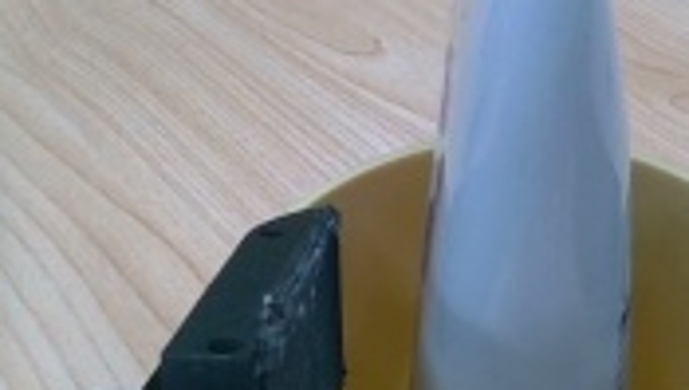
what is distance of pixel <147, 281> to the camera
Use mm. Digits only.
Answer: 243
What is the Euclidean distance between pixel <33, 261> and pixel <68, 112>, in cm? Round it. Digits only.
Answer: 6
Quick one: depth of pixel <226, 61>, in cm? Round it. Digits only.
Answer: 30
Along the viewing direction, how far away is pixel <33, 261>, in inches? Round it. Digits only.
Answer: 10
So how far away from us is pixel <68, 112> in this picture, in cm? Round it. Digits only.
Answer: 29
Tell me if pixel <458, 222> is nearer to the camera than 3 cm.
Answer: No.
